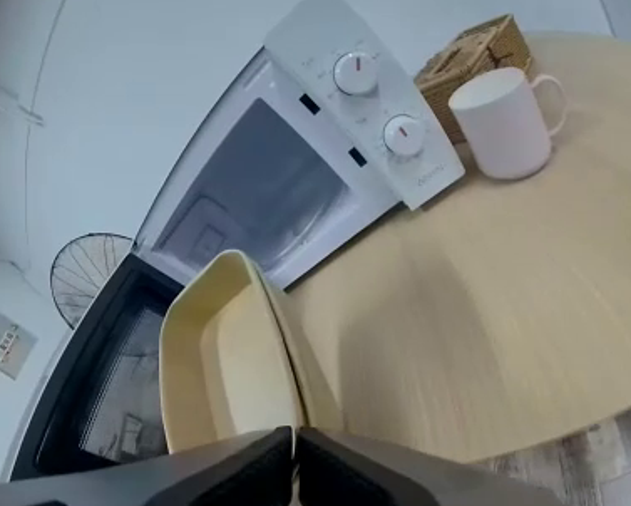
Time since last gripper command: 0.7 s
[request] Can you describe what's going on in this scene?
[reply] A tilted view shows a light wooden table holding a white microwave, a pale mug, a woven basket and a cream-colored tub. A dark appliance with a glass front sits beside the microwave, with a round wire fan guard behind it. The tips of a black gripper are visible at the bottom edge.
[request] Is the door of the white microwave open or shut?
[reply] It's shut.
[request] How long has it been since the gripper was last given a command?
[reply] 0.7 seconds
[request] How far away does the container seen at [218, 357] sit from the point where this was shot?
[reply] 199 millimetres
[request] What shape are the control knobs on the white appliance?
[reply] Round.
